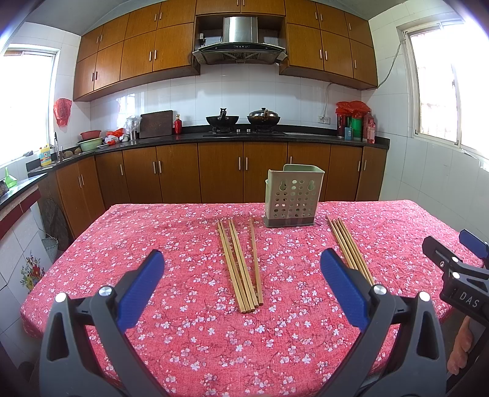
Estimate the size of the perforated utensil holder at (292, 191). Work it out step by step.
Real span ≈ 15.8 cm
Opposite edges: (292, 226), (295, 164)
Apparent span = √((295 − 292)² + (226 − 164)²) = 62 px
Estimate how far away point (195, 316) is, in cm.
22.5
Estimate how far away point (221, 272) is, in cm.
31.8
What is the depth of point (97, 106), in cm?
176.9
